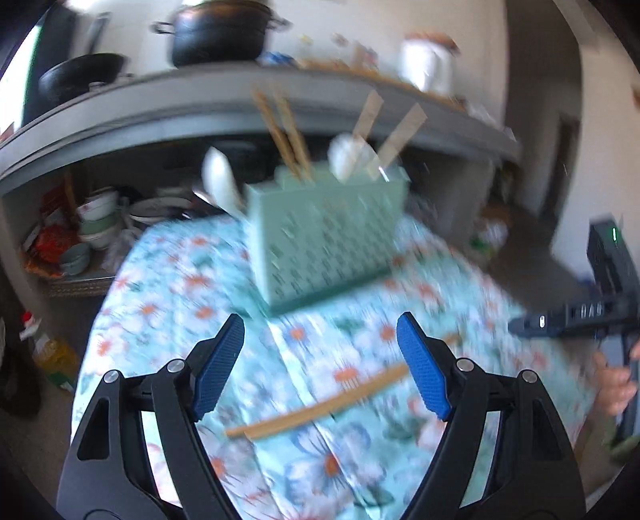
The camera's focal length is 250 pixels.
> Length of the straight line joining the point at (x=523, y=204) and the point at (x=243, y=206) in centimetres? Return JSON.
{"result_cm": 498.0}
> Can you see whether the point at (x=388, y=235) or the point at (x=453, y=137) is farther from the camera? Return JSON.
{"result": "point at (x=453, y=137)"}
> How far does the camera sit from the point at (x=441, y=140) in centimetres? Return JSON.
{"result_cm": 48.6}
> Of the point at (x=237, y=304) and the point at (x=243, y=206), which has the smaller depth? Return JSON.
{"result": "point at (x=243, y=206)"}
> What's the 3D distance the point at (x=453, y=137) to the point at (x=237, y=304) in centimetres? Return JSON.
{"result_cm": 55.6}
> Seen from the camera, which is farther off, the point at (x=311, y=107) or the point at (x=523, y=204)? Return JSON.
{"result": "point at (x=523, y=204)"}
